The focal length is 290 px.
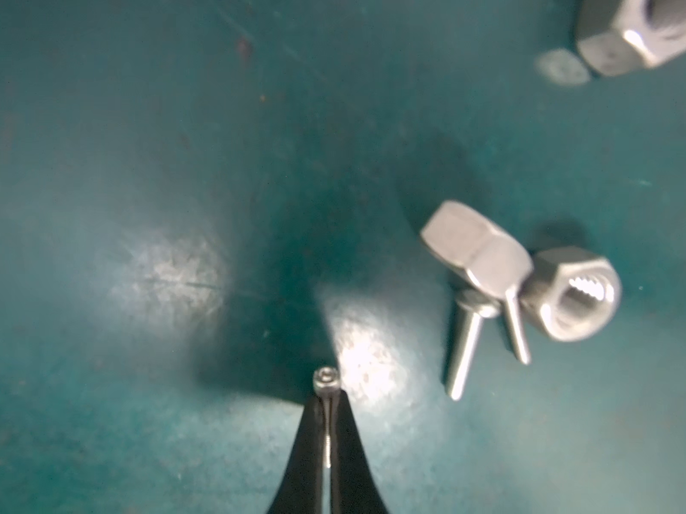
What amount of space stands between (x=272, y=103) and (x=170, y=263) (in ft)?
0.153

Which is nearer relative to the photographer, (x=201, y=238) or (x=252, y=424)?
(x=201, y=238)

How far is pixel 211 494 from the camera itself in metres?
0.101

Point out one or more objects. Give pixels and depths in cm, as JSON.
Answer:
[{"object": "bigger nut", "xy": [651, 31], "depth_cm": 6.5}, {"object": "thin silver screw", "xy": [326, 382], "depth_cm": 9.0}]

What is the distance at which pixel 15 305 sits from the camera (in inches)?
2.78

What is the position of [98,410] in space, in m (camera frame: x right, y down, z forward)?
(-0.075, 0.044, 0.084)

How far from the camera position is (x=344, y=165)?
0.073m

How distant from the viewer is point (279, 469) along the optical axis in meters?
0.102

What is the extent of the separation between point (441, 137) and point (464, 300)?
45mm

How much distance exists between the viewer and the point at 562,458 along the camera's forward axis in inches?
4.82

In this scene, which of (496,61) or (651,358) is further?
(651,358)

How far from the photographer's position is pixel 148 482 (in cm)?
9.5

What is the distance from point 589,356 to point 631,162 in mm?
61

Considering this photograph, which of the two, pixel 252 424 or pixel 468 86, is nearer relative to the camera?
pixel 468 86

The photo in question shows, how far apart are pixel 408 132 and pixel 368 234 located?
2.6 centimetres

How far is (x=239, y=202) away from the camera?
72mm

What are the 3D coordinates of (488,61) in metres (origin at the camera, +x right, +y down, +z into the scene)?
(0.035, -0.044, 0.071)

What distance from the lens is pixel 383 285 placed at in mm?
86
